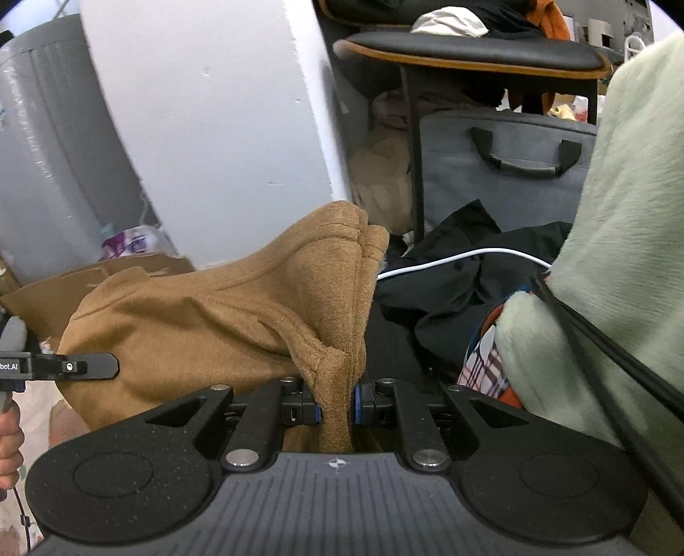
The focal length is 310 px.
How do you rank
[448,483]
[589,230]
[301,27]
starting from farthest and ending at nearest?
[301,27] → [589,230] → [448,483]

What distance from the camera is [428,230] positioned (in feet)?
1.796

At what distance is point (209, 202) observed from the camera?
364 mm

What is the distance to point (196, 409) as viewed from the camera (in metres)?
0.079

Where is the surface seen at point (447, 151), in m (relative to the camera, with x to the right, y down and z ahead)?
(0.180, -0.228, 0.469)

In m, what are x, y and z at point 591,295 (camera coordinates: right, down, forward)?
(0.077, 0.002, 0.075)

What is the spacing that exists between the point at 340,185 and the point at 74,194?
57.5 centimetres

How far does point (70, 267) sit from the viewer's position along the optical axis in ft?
1.762

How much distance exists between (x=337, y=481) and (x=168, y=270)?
413 mm

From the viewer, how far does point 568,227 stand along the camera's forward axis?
1.346 ft

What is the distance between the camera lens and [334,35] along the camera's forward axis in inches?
21.85

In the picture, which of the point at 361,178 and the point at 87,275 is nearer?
the point at 87,275

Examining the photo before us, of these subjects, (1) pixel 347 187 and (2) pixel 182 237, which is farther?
(1) pixel 347 187

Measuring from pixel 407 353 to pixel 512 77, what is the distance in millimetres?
440

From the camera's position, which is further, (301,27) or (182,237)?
(182,237)

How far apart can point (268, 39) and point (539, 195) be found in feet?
1.476

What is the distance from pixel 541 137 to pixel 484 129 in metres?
0.098

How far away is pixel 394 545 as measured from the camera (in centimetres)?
3.5

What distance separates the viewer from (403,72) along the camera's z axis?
33.9 centimetres

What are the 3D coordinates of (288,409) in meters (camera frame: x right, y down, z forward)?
(-0.015, 0.037, 0.092)

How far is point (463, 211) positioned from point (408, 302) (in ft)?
0.706

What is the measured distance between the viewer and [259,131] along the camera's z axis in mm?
307

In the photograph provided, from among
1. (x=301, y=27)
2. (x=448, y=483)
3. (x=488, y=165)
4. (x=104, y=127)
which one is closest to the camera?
(x=448, y=483)
